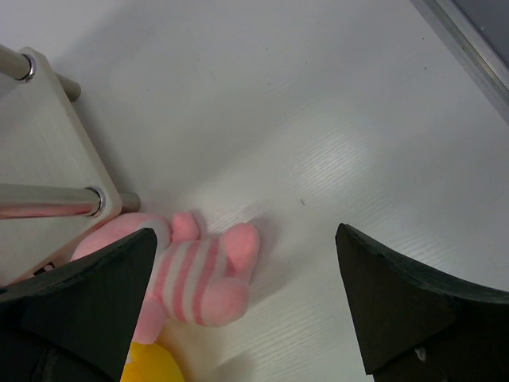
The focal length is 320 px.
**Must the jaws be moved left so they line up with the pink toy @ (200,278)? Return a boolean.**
true

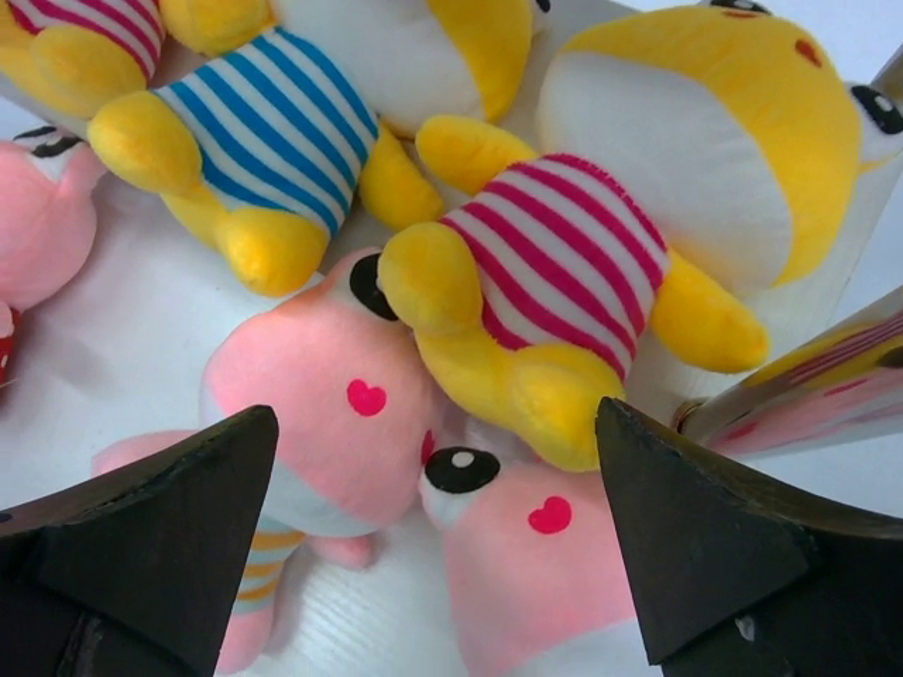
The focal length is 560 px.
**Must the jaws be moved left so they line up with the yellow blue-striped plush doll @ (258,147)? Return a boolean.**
true

